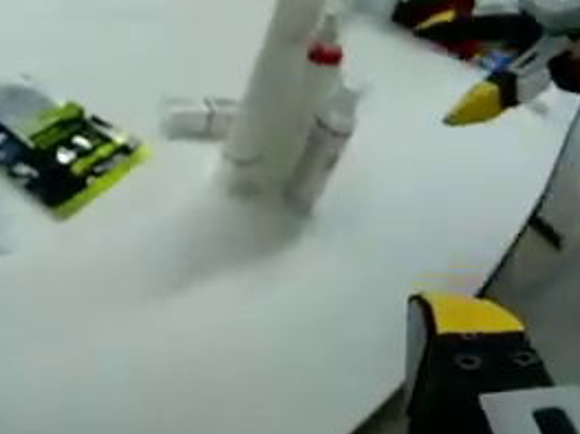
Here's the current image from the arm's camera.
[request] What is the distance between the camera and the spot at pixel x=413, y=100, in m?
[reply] 0.745 m
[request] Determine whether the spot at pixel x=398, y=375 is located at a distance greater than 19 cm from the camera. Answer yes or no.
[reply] yes
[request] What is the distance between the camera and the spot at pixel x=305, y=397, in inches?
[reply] 11.3 in
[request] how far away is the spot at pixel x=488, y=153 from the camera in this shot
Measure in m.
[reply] 0.704 m
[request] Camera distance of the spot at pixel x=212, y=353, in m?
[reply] 0.283 m
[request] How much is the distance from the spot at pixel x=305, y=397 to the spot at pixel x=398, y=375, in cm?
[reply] 7.9 cm
